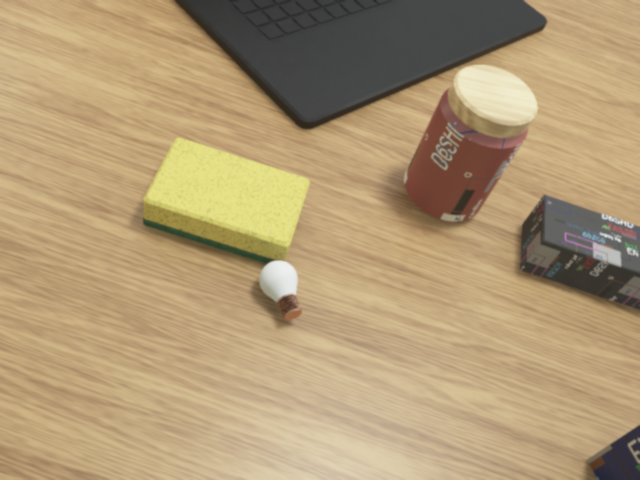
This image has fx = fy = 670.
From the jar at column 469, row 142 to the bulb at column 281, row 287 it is 15.4 centimeters.
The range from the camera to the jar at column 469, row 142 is 43.8 centimeters.
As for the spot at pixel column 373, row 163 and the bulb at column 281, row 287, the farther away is the spot at pixel column 373, row 163.
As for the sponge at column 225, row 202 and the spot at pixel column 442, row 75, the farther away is the spot at pixel column 442, row 75.
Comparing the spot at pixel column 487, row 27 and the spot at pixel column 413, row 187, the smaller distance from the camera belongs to the spot at pixel column 413, row 187.
